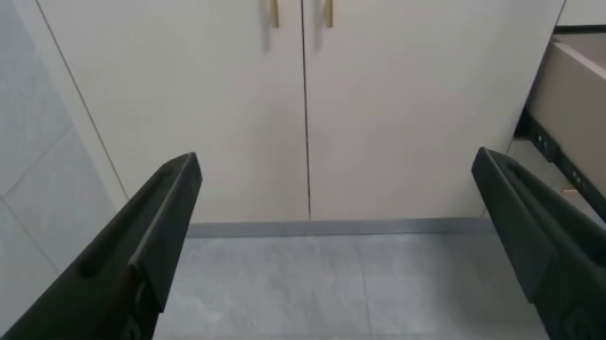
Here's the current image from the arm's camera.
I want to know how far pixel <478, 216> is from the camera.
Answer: 89.2 cm
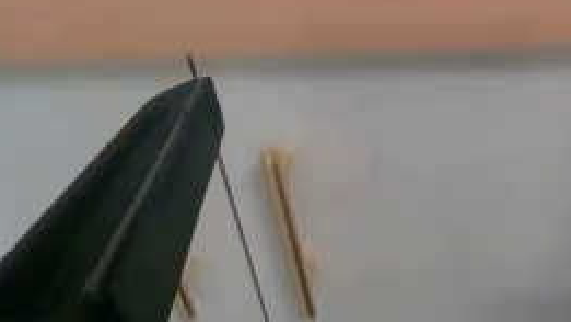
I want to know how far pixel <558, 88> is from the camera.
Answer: 35.2 cm
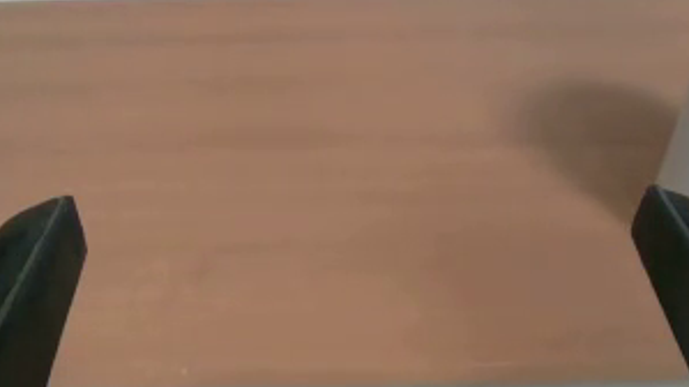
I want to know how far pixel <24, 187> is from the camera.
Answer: 58.2 cm
